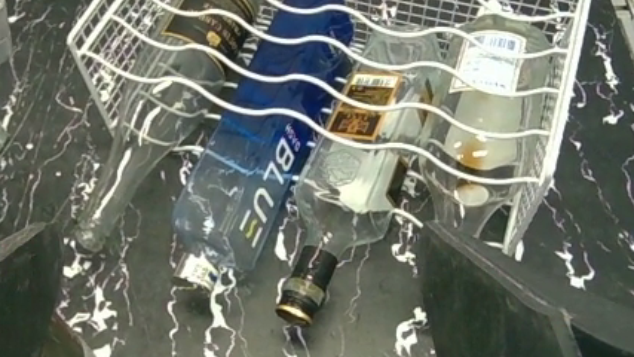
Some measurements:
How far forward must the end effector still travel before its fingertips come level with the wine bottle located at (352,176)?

22.2 cm

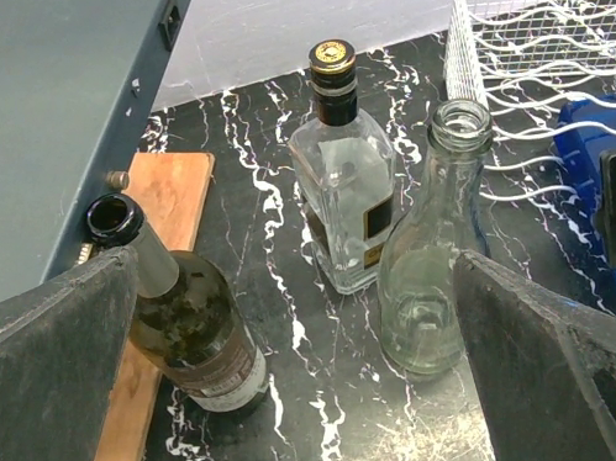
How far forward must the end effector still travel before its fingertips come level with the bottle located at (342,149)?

18.3 cm

